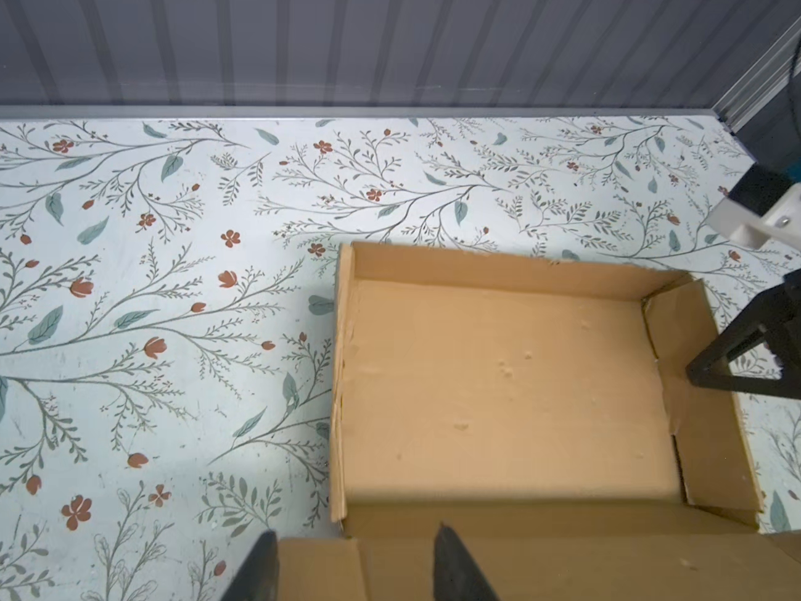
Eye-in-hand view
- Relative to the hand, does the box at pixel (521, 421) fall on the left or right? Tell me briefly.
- Right, as far as I can tell.
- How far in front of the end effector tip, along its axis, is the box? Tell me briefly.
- About 185 millimetres.
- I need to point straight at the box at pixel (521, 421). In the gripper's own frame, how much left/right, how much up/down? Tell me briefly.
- Move 129 millimetres to the right and 121 millimetres down.
